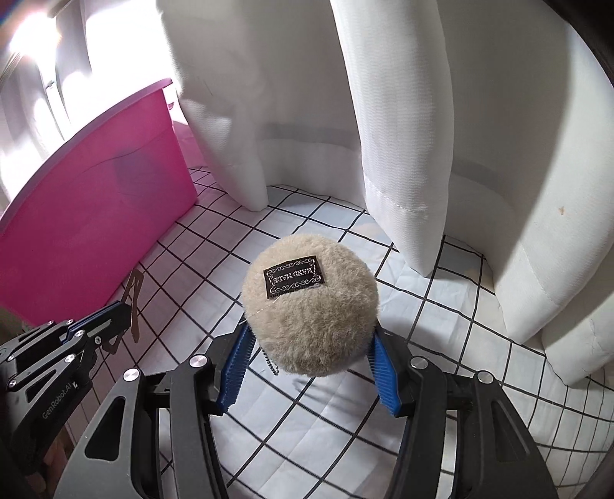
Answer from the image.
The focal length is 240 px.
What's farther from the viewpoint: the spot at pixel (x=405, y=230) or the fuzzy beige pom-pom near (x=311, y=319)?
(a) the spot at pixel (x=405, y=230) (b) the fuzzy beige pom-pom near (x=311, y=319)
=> a
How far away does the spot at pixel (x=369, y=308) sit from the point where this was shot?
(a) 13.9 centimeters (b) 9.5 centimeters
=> b
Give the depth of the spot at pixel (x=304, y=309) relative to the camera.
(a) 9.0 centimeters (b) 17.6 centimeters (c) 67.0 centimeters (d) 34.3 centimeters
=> a
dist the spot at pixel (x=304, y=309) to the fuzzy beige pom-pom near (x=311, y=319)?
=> 0.5 centimeters.
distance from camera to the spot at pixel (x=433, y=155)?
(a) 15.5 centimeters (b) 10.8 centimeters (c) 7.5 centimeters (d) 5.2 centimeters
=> b
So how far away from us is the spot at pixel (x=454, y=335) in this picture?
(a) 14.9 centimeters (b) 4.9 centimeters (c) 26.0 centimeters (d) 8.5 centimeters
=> a
